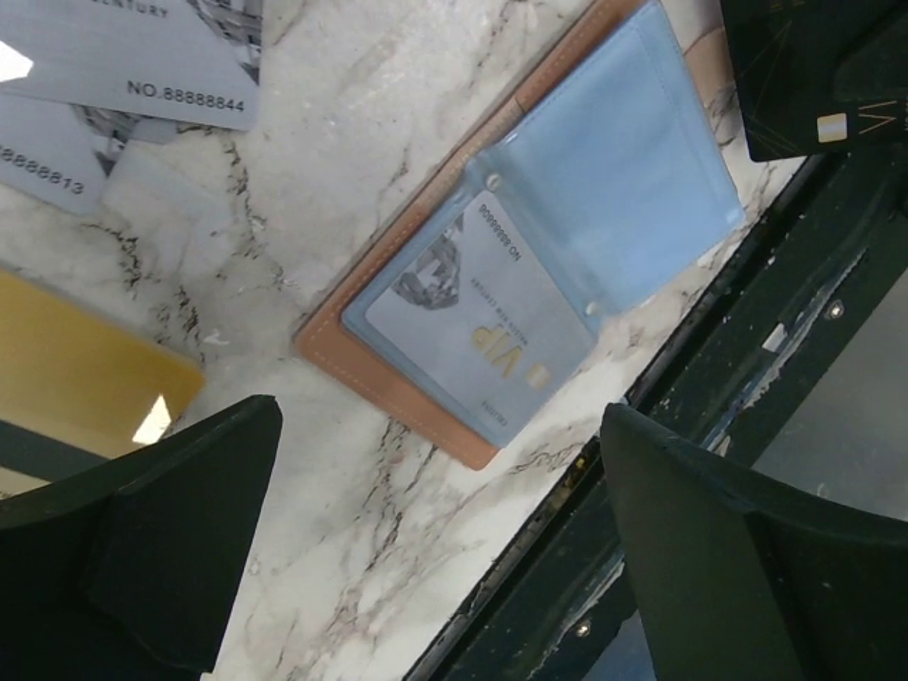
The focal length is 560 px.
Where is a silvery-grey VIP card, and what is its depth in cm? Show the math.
Location: (61, 149)
Edges: (54, 203), (70, 105)
Size in pixels = sqrt((70 - 54)^2 + (203 - 105)^2) = 99 px
Actual size: about 2.2 cm
Distance = focal length * actual size / size in pixels = 560 * 2.2 / 99 = 12.4 cm
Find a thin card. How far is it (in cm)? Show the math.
Location: (474, 319)
Edges: (417, 382), (546, 273)
Size in pixels = sqrt((546 - 417)^2 + (382 - 273)^2) = 169 px
Actual size: about 5.8 cm
Distance = focal length * actual size / size in pixels = 560 * 5.8 / 169 = 19.2 cm
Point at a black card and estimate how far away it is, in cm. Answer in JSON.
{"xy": [820, 77], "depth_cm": 18.3}
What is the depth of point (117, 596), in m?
0.08
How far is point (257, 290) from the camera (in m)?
0.16
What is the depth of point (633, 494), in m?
0.12
